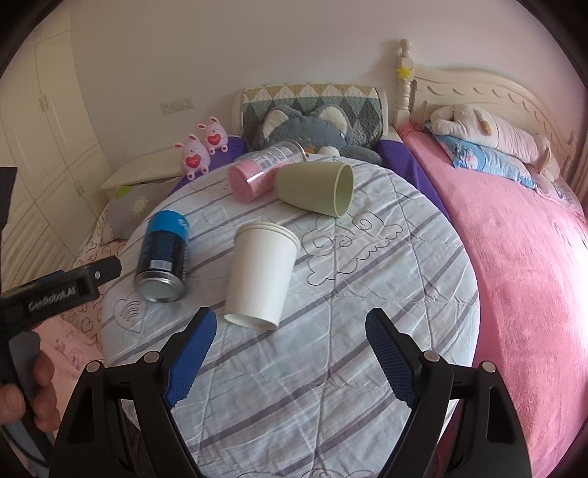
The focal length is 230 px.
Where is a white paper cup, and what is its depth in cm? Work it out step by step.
Pixel: (266, 249)
Edge pixels: (231, 267), (288, 282)
Size in the image = sqrt((288 - 231)^2 + (282 - 267)^2) = 59 px
Physical size ≈ 5.9 cm
Depth = focal length * physical size / size in the image = 230 * 5.9 / 59 = 23.0 cm
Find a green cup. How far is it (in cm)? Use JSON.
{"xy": [319, 186], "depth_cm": 28.7}
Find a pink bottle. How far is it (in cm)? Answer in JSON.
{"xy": [252, 176], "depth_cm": 33.2}
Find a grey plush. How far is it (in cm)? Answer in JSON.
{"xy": [327, 127], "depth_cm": 83.3}
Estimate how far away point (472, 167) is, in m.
0.695
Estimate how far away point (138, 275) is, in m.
0.213
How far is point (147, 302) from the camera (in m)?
0.251
